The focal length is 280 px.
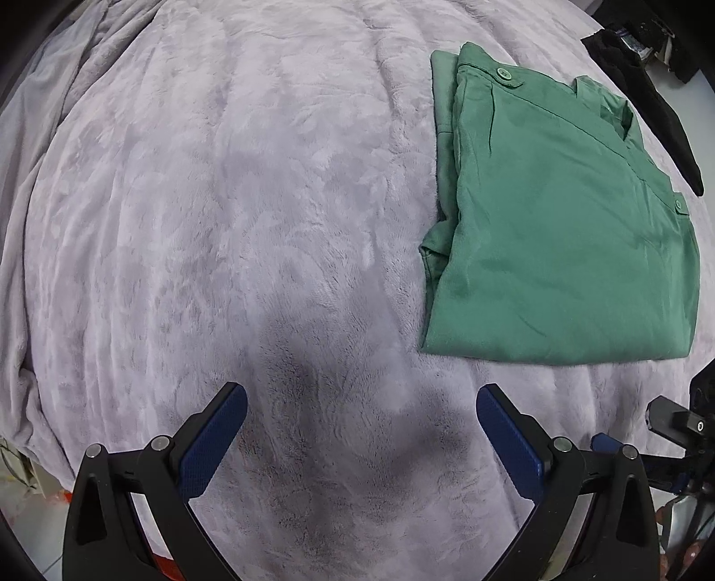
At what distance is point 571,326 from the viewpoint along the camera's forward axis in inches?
7.90

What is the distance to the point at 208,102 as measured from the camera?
0.689 ft

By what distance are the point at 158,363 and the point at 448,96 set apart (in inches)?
14.84

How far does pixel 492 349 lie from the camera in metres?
0.20

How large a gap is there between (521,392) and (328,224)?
223mm

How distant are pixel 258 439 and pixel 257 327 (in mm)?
89

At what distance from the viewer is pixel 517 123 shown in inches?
8.43

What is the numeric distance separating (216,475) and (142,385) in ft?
0.33

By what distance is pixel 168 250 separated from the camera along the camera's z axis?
0.19 meters

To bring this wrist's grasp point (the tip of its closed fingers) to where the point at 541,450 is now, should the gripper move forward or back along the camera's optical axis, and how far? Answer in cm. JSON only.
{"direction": "back", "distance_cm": 7.1}

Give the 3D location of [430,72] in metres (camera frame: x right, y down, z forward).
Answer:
(0.080, -0.265, 0.226)

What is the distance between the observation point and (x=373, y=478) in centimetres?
18.8

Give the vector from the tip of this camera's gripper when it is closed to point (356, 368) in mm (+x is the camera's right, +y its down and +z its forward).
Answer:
(-3, 14, 68)

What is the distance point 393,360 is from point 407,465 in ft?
0.29

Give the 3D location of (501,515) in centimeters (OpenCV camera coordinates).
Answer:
(14.4, 21.8, 19.0)

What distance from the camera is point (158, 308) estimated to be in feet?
0.61

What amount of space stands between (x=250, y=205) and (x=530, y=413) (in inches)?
12.32

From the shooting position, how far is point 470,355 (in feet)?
0.66

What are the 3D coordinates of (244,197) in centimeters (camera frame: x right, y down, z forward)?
(-9.9, -8.9, 20.6)

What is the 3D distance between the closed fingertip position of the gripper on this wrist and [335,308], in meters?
0.08

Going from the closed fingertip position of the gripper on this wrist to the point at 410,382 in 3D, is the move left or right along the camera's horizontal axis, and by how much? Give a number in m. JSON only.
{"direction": "right", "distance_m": 0.037}

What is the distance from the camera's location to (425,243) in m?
0.21
